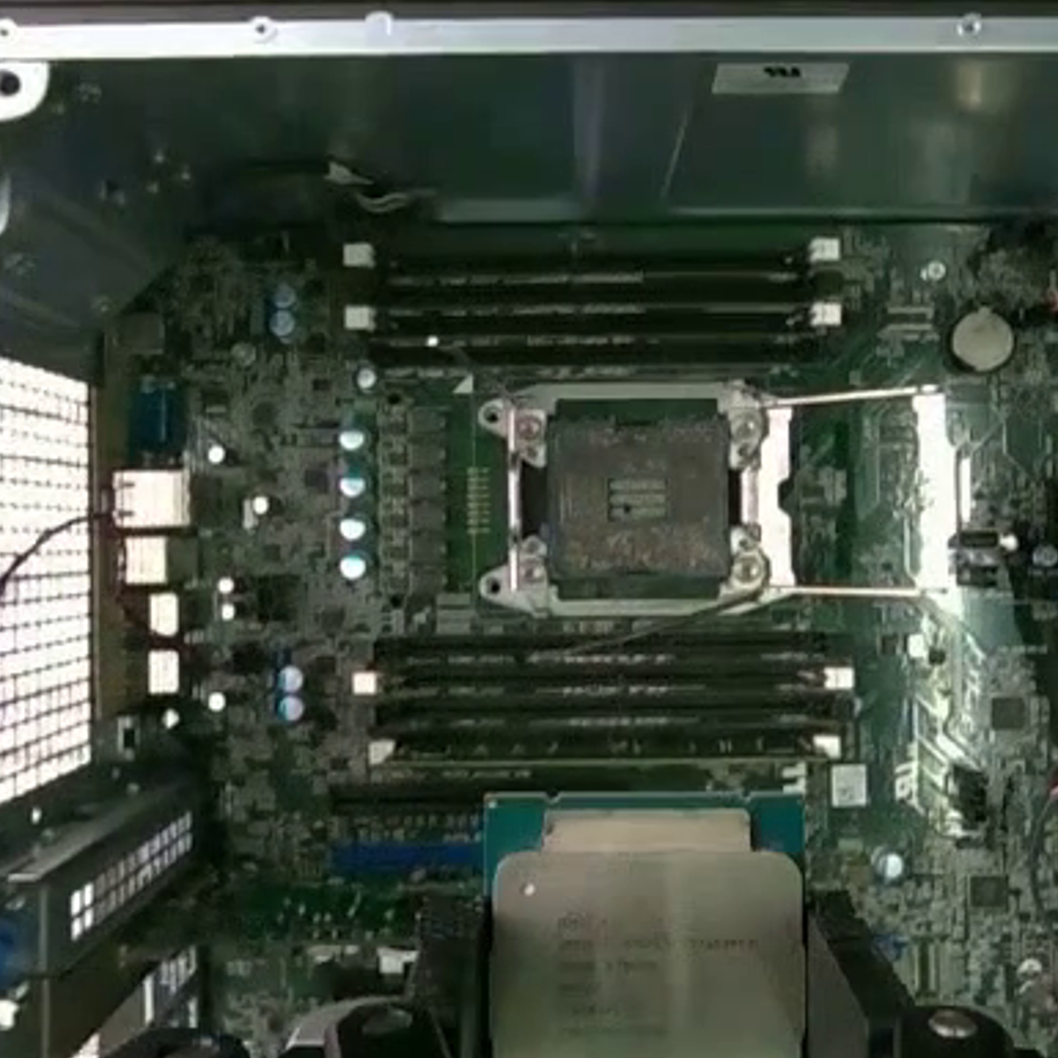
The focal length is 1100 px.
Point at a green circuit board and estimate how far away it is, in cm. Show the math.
Position in the image: (325, 388)
Opposite edges: (190, 642), (1014, 636)
Apparent size = sqrt((1014 - 190)**2 + (642 - 636)**2) = 824 px
Physical size ~ 27.0 cm
Distance from the camera = focal length * physical size / apparent size = 1100 * 27.0 / 824 = 36.0 cm
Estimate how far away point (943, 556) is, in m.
0.344
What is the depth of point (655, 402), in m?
0.357
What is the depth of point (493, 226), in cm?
35.9
